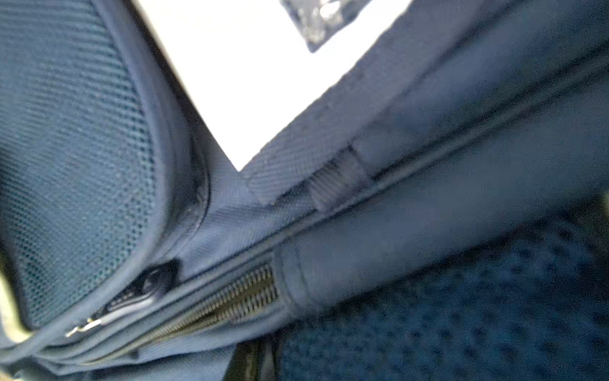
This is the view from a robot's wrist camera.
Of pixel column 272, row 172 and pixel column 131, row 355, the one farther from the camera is pixel column 131, row 355.
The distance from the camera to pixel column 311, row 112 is 61 millimeters.
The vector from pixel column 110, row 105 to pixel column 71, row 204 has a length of 37 millimeters.
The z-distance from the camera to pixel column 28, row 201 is 75 millimeters.
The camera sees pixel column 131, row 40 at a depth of 56 millimeters.
